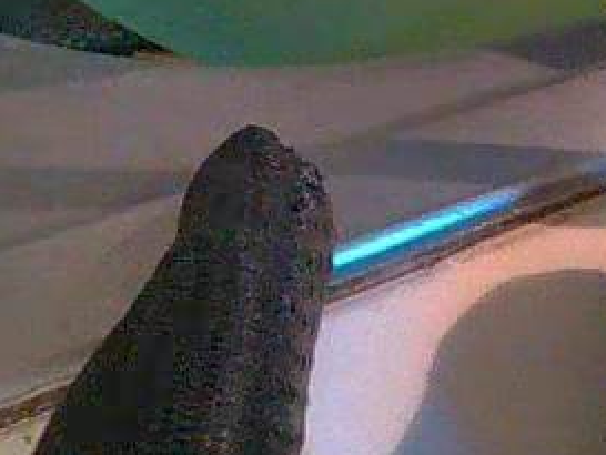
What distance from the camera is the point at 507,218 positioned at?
0.385 feet

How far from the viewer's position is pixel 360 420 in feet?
0.346

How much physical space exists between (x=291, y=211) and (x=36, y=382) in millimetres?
37

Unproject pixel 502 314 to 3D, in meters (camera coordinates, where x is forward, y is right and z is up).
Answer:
(0.113, 0.025, -0.011)

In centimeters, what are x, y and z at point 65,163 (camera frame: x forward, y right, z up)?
(13.3, -3.4, 0.9)

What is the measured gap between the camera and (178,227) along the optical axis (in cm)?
9.3

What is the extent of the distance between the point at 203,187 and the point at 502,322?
4.2 cm

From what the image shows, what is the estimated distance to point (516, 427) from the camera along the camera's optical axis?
10.5 cm

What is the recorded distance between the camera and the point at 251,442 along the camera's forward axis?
6.7 cm

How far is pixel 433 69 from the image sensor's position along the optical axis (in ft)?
0.463

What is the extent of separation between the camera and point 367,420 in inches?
4.16

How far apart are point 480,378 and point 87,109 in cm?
7.0

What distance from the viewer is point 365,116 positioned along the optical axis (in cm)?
13.5

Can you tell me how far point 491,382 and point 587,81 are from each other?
5.7 centimetres

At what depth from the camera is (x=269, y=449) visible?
0.230 ft

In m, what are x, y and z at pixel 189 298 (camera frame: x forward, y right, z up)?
(0.075, -0.009, -0.006)
